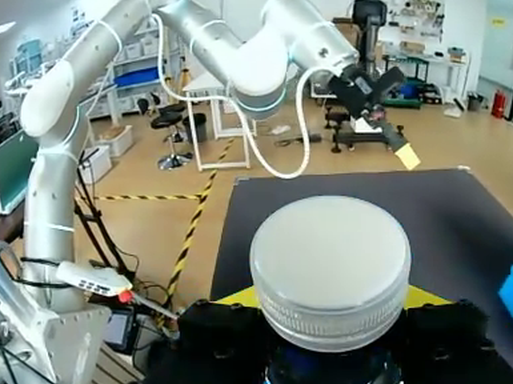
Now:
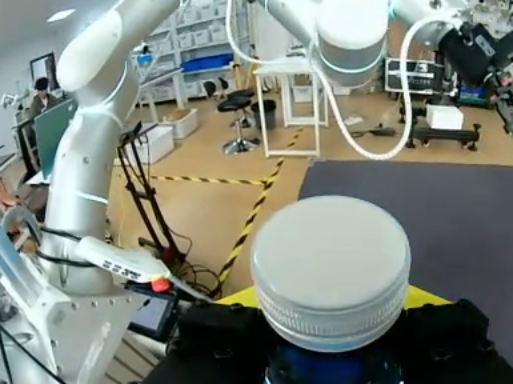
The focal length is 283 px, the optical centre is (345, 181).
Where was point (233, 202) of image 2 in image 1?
[172, 217]
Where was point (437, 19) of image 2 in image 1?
[323, 67]
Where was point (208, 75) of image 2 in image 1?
[140, 90]
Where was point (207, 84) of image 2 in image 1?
[140, 101]
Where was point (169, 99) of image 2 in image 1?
[104, 115]
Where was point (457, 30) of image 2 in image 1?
[338, 76]
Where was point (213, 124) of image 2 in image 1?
[148, 141]
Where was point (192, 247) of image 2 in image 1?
[139, 264]
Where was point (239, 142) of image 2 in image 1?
[172, 157]
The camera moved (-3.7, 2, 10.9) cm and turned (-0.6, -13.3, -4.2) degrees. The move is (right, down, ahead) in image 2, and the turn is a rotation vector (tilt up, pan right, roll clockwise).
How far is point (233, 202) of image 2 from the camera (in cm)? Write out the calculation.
Same point in image 1: (172, 217)
Lens distortion: too large to triangulate
Estimated depth ≈ 177.4 cm
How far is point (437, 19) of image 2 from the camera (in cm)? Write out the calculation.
Same point in image 1: (323, 67)
Lens distortion: too large to triangulate
Estimated depth ≈ 29.6 cm
